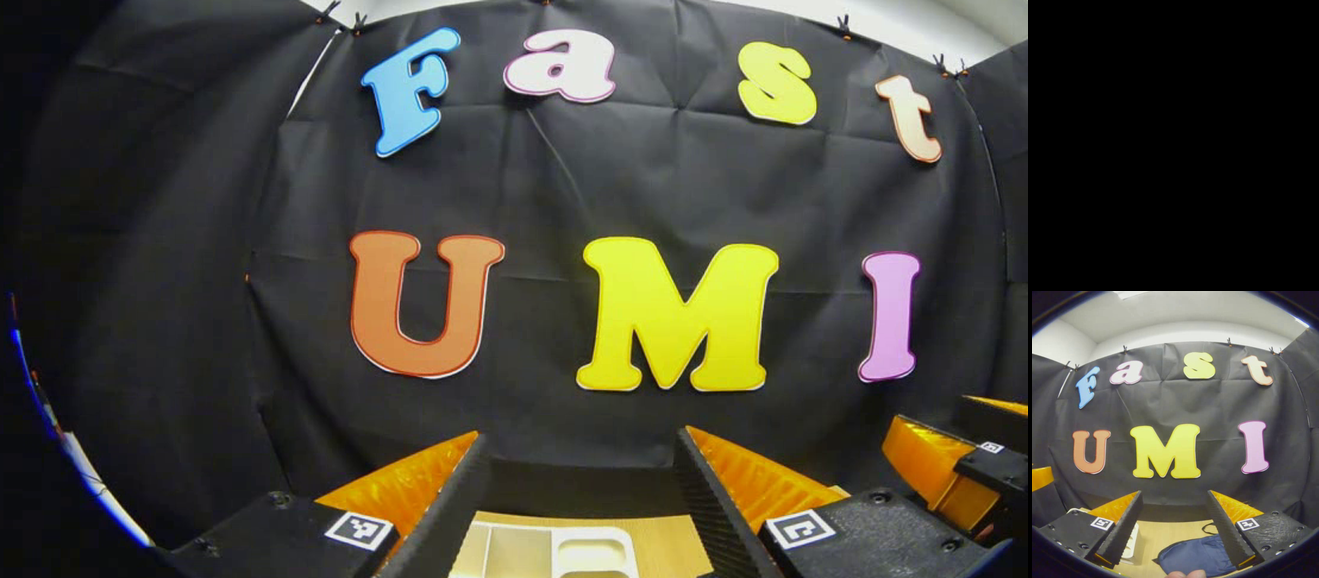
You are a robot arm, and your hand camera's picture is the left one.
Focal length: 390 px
[request] Estimate the camera's range to the table seen at (665, 559). Tell me briefly.
[reply] Approximately 18.3 inches.
[request] Range to the surface at (629, 305)? Answer in a sentence.
[reply] The depth is 24.3 inches.
[request] From this vantage point, how far off is the surface at (859, 148)? Answer in a sentence.
[reply] I'd estimate 20.0 inches.
[request] Give the depth of the surface at (611, 156) relative to the camera. Answer in a sentence.
[reply] It's 25.6 inches away.
[request] please estimate depth for the surface at (874, 470)
Answer in a sentence.
[reply] That's 16.7 inches.
